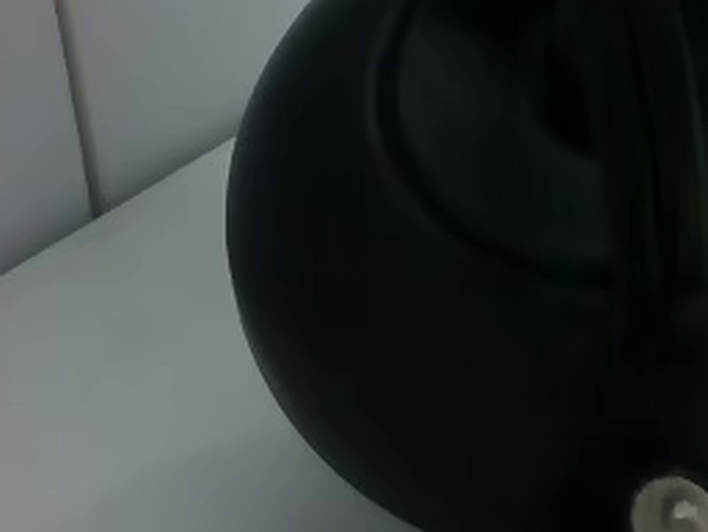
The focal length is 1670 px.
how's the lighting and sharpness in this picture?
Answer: it's dim and a bit blurry, with the dark areas losing most of their detail.
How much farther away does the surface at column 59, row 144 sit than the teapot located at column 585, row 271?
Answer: Estimated 25.5 cm.
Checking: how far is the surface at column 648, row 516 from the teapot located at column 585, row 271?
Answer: Estimated: 3.6 cm.
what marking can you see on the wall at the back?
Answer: there's a darker grout-like line running down between two pale panels or tiles.
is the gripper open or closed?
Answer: can't tell, no jaws clearly visible
